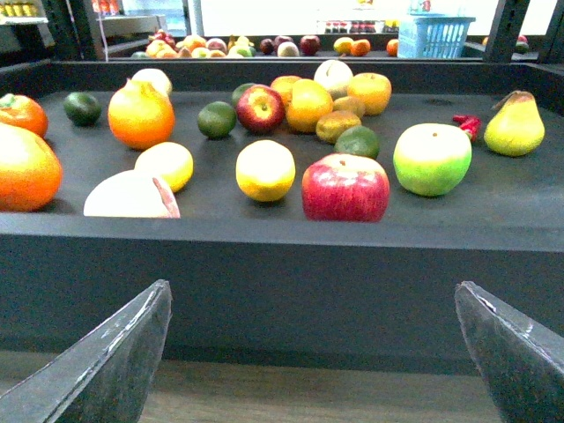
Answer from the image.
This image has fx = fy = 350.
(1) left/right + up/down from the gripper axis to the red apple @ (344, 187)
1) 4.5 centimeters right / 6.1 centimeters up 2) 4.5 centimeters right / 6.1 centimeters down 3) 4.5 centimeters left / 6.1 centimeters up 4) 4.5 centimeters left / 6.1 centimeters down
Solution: 2
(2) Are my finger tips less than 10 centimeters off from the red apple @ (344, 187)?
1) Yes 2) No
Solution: 2
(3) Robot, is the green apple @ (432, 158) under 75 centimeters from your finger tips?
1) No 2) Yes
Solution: 2
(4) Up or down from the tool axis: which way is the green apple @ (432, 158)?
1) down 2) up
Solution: 1
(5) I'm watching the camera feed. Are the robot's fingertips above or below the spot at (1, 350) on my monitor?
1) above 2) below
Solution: 1
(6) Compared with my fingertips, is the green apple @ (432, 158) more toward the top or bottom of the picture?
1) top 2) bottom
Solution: 1
